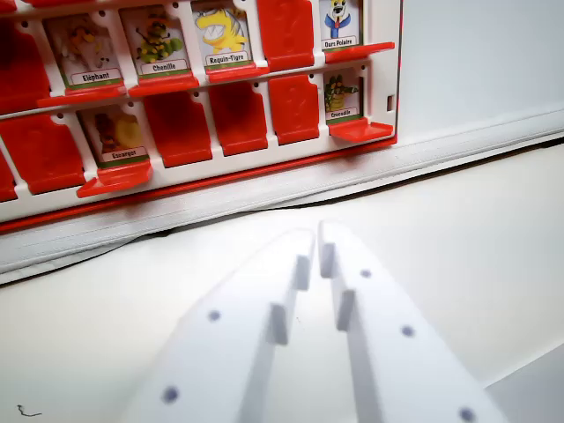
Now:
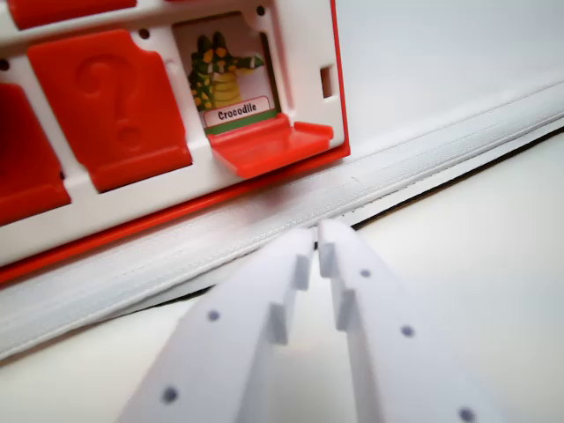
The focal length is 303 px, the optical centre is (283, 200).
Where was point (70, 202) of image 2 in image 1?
[266, 147]
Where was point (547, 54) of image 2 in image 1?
[534, 95]
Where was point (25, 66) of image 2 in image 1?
[265, 86]
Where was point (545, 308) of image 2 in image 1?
[501, 246]
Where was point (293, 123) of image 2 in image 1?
[369, 122]
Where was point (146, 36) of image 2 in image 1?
[312, 77]
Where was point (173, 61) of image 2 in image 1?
[320, 88]
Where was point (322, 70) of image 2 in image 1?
[388, 96]
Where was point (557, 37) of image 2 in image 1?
[543, 84]
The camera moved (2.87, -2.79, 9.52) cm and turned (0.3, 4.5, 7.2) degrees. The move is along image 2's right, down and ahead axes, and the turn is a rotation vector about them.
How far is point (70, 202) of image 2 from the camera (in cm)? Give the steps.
Match in image 1: (266, 147)
Lens distortion: small
With the camera's turn undone = (266, 147) rotated by (-0.3, -4.5, -7.2) degrees = (236, 152)
Shift in x = 236 − 70 = 166 px
Pixels from centre = 236 − 283 = -47 px
Depth = (focal length × move right − pixels from centre × move ahead) ÷ shift = (303 × 2.87 − (-47) × 9.52) ÷ 166 = (869.61 − (-447.44)) ÷ 166 = 1317.05 ÷ 166 = 7.9 cm
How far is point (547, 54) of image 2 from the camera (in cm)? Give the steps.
Match in image 1: (534, 95)
Lens distortion: small
With the camera's turn undone = (534, 95) rotated by (-0.3, -4.5, -7.2) degrees = (482, 75)
Shift in x = 482 − 547 = -65 px
Pixels from centre = 482 − 283 = 199 px
Depth = (focal length × move right − pixels from centre × move ahead) ÷ shift = (303 × 2.87 − 199 × 9.52) ÷ (-65) = (869.61 − 1894.48) ÷ (-65) = -1024.87 ÷ (-65) = 15.8 cm
